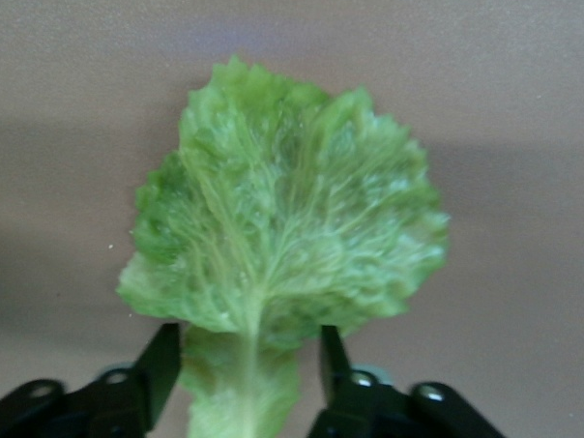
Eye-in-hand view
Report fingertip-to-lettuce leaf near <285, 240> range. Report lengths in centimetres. 6.4cm
